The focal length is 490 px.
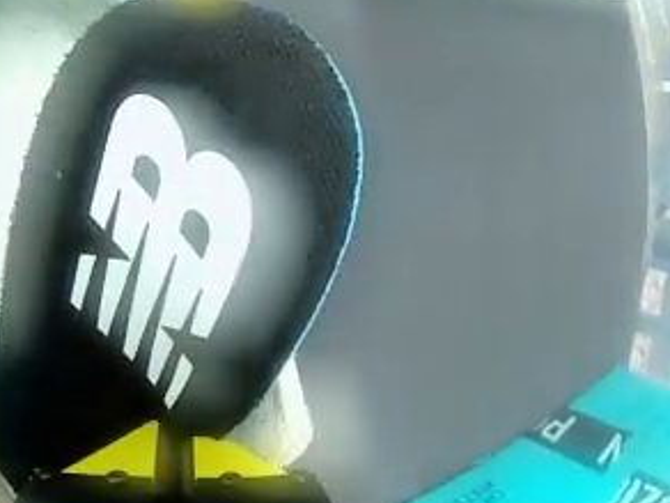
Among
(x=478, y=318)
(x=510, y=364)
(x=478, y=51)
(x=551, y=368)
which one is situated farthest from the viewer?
(x=551, y=368)

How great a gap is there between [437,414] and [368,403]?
5.8cm

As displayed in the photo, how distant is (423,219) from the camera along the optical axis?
24.0 cm

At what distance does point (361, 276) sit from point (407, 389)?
7.6cm

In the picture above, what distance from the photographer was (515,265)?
0.938ft

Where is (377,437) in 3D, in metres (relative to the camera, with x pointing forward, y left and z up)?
(0.256, -0.028, -0.101)

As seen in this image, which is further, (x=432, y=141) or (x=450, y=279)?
(x=450, y=279)

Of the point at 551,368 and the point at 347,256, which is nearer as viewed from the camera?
the point at 347,256

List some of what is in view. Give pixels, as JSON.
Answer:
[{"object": "black insole", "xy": [177, 233]}]

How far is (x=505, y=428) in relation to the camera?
1.059 ft

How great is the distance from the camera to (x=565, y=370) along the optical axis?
1.152ft

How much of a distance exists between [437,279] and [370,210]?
0.058 metres

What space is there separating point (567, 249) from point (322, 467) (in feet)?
0.716

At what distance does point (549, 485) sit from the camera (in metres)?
0.278

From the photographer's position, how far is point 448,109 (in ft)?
0.778

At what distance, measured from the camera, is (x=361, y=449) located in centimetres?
25.2

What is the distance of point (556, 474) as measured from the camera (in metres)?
0.287

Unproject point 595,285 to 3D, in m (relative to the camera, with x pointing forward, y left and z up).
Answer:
(0.351, -0.215, -0.026)
